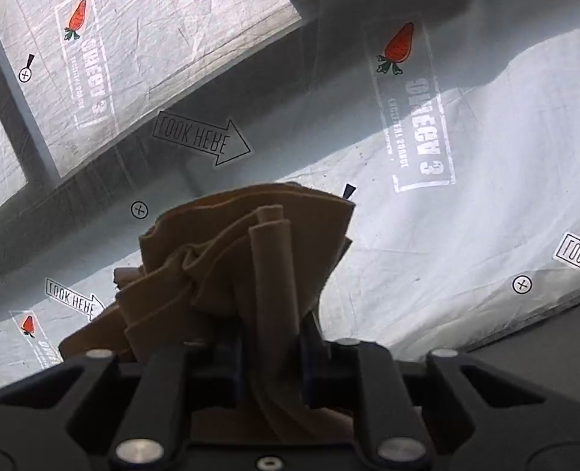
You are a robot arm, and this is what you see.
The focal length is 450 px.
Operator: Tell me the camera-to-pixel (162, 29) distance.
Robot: Roughly 56.5 centimeters from the viewpoint.
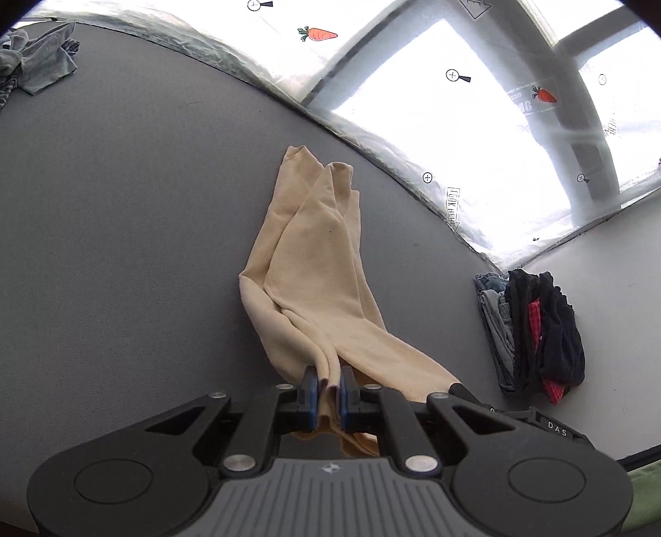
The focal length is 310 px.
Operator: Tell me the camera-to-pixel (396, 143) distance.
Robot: Roughly 64.3 centimeters from the viewpoint.
